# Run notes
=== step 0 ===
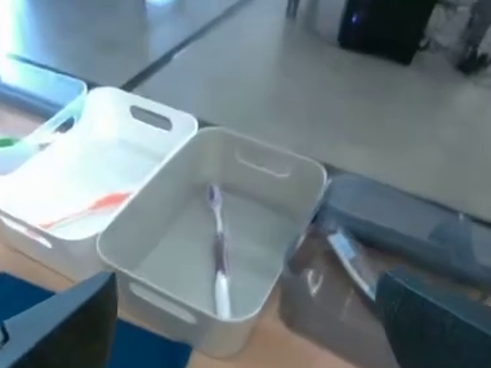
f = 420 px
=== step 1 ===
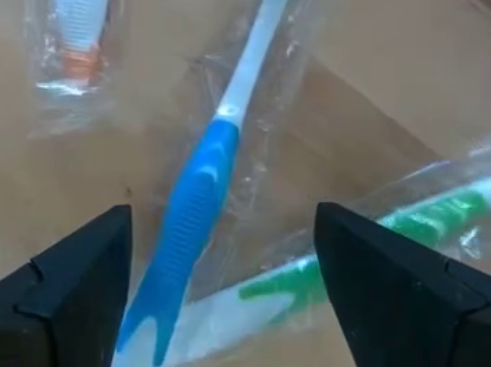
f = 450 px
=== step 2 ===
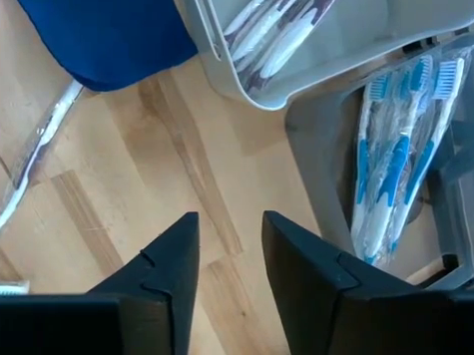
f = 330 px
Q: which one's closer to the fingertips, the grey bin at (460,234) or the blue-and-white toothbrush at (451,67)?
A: blue-and-white toothbrush
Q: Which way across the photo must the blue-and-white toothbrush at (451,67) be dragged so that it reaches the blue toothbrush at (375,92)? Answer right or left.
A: left
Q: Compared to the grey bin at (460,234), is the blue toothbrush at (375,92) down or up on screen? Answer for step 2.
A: up
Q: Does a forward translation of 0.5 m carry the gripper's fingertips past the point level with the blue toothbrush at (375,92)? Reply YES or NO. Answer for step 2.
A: YES
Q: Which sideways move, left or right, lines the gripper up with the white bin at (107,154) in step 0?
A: left
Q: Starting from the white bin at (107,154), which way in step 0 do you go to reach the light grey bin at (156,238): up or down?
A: down
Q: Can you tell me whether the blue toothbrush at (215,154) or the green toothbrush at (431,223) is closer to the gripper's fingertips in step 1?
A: blue toothbrush
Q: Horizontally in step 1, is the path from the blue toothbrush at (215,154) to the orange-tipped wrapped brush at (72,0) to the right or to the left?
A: left
